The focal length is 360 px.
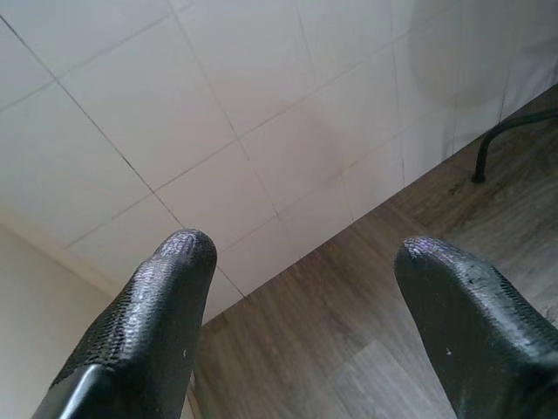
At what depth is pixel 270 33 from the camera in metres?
0.603

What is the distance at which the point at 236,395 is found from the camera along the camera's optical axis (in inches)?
32.64

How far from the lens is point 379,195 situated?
1.020 metres

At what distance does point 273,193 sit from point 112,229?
0.345 metres

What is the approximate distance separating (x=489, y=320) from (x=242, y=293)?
0.948 m

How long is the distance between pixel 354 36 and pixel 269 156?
28.7 centimetres

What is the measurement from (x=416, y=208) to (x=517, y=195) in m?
0.254

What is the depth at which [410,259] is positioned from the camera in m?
0.098

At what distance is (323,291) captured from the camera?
3.033ft

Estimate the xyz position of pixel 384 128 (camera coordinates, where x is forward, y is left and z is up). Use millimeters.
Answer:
(877, -258, 195)

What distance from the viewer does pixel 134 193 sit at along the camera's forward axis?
65.8 centimetres

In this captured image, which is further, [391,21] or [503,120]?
[503,120]

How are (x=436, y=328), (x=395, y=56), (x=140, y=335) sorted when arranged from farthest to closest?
(x=395, y=56) → (x=436, y=328) → (x=140, y=335)

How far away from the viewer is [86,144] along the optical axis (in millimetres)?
569

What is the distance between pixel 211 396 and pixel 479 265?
914mm

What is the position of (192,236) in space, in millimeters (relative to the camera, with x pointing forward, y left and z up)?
(93, 23, -8)

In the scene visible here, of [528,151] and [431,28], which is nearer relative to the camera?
[431,28]

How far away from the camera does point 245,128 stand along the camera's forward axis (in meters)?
0.688

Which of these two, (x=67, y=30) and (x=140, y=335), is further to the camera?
(x=67, y=30)

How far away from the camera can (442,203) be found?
98.1cm

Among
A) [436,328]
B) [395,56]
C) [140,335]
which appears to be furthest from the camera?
[395,56]

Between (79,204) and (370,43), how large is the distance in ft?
2.075

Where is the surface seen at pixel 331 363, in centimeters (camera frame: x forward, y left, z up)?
(80.4, -11.7, -35.4)
